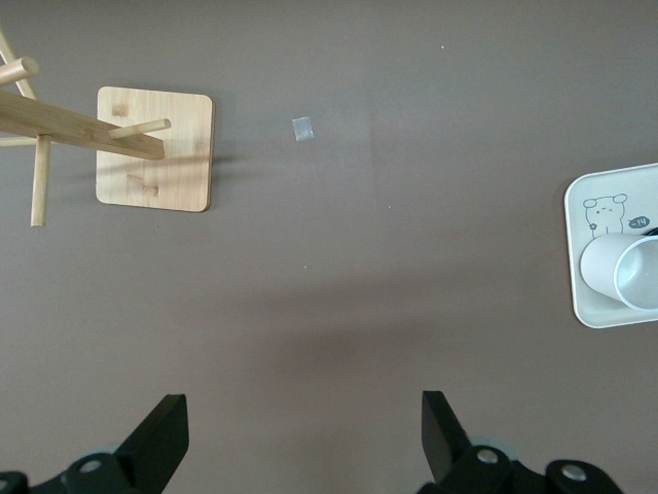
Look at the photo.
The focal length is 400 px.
Report the depth value at point (x=513, y=205). Use millimetres. A rough figure will do.
Answer:
551 mm
which of point (x=575, y=199) and point (x=157, y=469) does the camera see from farther away
Answer:
Point (x=575, y=199)
depth from camera for point (x=34, y=347)
Use millimetres. A rough figure will do.
Answer:
600 mm
What's the z-distance of point (x=545, y=79) from the camera? Use millimetres. A rough figure will do.
Answer:
529 mm
